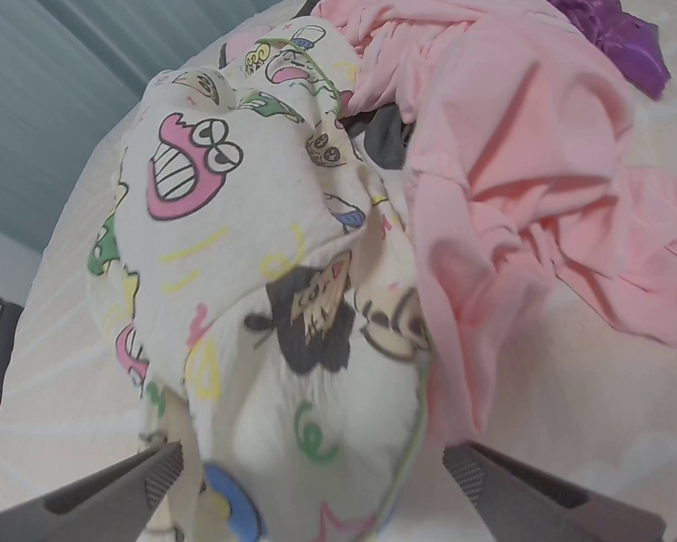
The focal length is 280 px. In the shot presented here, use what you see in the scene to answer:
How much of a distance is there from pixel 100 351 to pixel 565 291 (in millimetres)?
350

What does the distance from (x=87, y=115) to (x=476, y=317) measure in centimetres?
181.9

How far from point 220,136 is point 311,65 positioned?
0.440 ft

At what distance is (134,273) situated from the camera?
0.093 metres

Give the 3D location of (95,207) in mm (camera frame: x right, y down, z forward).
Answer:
(-474, -140, 435)

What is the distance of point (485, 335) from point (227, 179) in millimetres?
104

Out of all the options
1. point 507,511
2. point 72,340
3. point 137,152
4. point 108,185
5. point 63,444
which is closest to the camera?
point 507,511

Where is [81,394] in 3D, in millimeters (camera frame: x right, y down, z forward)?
(-253, 116, 193)

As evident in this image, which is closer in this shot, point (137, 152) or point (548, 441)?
point (548, 441)

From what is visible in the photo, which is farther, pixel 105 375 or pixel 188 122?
pixel 105 375

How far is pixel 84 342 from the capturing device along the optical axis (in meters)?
0.230

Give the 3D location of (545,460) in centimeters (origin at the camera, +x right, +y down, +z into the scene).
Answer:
(7.9, 6.6, 7.7)

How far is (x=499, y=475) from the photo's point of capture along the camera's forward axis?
0.056 meters

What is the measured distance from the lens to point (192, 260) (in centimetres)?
8.3

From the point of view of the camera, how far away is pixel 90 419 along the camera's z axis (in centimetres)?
17.2

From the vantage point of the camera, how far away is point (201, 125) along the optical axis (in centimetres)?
9.9

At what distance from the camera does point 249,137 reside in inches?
4.01

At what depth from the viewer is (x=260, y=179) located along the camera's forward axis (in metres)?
0.095

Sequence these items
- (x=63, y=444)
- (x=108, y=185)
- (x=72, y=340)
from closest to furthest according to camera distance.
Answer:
(x=63, y=444) < (x=72, y=340) < (x=108, y=185)

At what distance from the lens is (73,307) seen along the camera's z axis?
11.11 inches

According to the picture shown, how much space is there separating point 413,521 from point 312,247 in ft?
0.359

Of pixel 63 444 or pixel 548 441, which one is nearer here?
pixel 548 441
